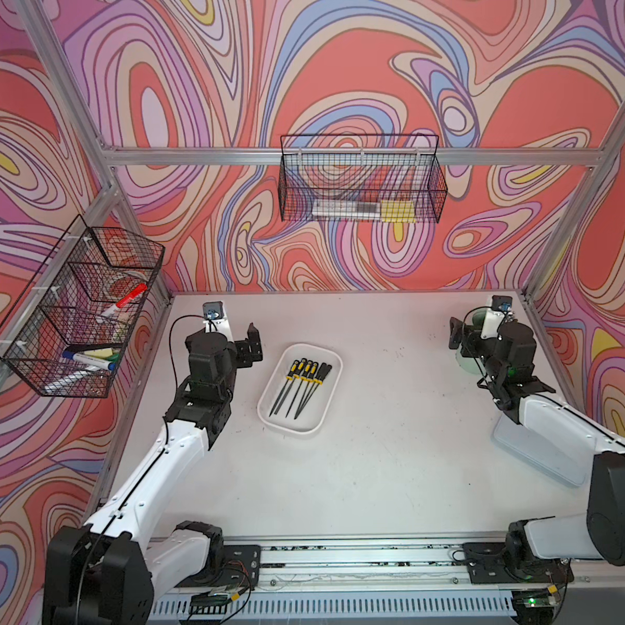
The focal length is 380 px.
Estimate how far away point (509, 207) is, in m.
1.043
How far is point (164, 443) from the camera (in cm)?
52.2
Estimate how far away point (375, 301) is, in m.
1.257
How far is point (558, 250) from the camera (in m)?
1.113
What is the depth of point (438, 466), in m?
0.888
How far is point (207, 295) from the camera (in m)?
1.263
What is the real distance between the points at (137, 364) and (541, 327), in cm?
123.2
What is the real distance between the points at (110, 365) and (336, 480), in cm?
53.5
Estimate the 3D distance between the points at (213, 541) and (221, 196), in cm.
81.0
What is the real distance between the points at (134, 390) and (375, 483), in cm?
70.2
